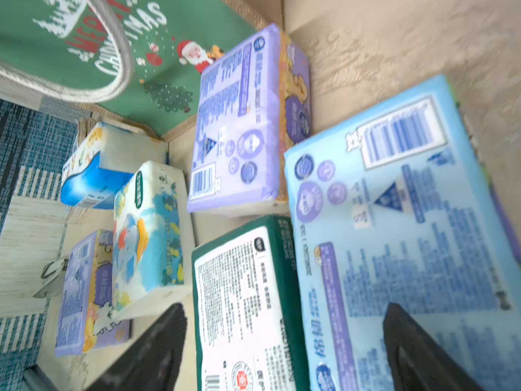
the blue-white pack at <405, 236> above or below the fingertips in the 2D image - Above.
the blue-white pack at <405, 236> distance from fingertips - 6.2 cm.
